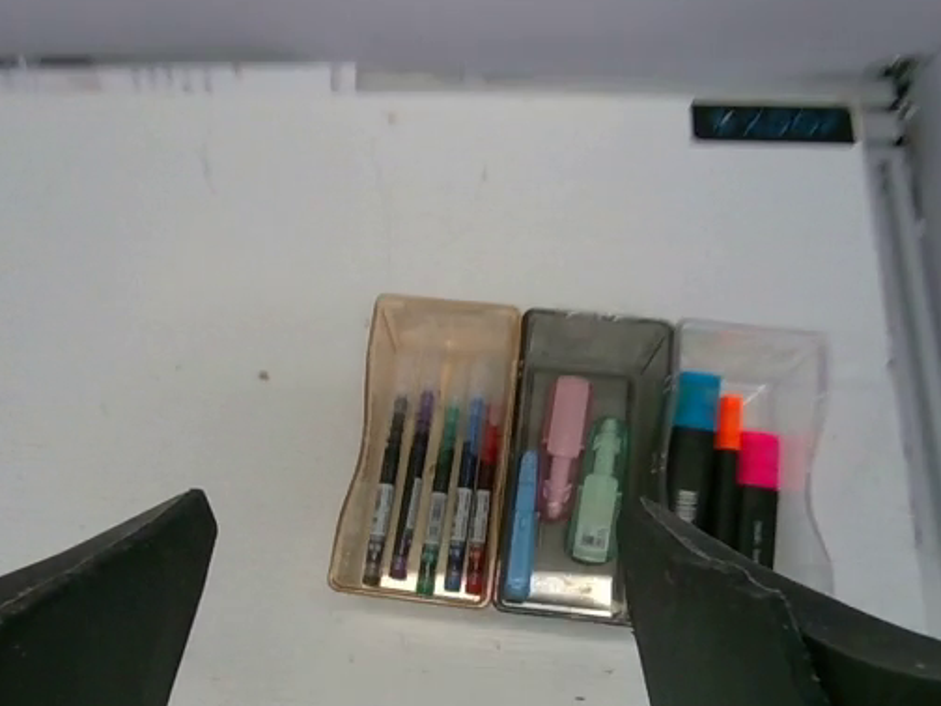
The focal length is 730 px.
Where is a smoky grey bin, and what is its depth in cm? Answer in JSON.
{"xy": [592, 344], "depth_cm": 41.8}
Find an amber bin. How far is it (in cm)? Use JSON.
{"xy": [426, 441], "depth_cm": 43.3}
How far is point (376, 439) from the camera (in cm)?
44.3
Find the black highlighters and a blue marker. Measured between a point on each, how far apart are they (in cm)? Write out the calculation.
Black highlighters: pixel (725, 465), depth ~ 39.9 cm
Blue marker: pixel (519, 501), depth ~ 40.7 cm
Gap in the image plane ~ 11.4 cm
Depth gap = 40.7 - 39.9 = 0.8 cm
Distance = sqrt(gap in the image plane**2 + depth gap**2) = sqrt(11.4**2 + 0.8**2) = 11.4 cm
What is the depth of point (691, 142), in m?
0.50
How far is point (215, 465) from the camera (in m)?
0.45
